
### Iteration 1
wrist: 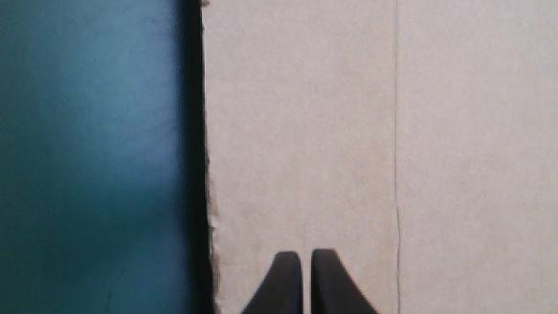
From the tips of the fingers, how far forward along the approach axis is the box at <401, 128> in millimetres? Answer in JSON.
{"result_mm": 122}

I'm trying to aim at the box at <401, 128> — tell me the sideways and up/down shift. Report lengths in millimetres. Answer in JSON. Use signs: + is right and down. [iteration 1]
{"right_mm": 48, "down_mm": -4}


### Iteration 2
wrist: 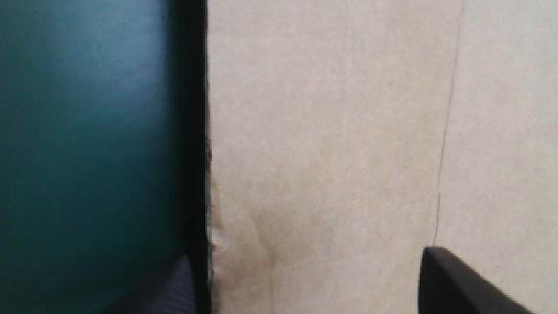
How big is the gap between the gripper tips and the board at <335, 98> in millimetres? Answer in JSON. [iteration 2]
{"result_mm": 58}

